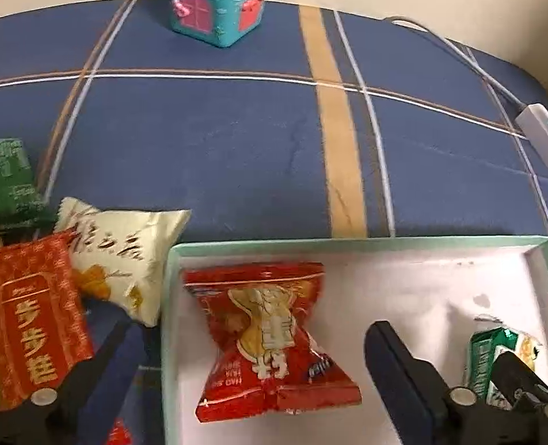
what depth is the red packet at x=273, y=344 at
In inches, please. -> around 5.4 in
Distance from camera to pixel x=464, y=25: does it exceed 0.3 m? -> yes
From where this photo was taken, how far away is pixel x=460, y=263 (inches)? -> around 9.1 in
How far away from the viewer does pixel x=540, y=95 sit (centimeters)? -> around 41.0 cm
